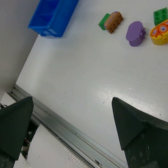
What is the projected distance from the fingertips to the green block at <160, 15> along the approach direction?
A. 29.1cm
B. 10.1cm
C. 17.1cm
A
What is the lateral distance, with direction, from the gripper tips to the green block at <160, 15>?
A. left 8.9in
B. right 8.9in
B
